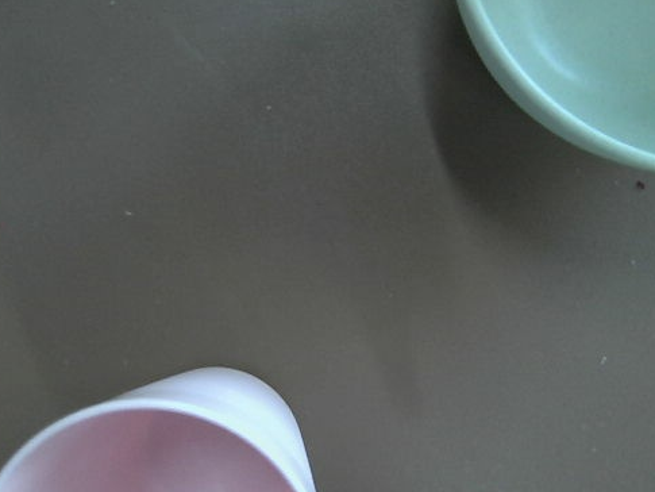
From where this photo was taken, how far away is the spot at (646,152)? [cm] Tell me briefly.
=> Maybe 15.6 cm.
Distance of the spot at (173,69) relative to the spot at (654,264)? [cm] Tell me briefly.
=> About 17.1 cm, straight-line.
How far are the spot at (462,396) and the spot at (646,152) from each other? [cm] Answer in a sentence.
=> That's roughly 9.7 cm.
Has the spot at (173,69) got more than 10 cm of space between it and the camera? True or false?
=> true
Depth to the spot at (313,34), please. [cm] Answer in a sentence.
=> I'd say 20.7 cm.
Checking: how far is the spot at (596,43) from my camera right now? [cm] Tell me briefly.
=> Somewhere near 20.5 cm.
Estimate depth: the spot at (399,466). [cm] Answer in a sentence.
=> The spot at (399,466) sits about 21.0 cm away.
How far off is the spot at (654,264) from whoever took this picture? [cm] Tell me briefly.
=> 20.8 cm from the camera.
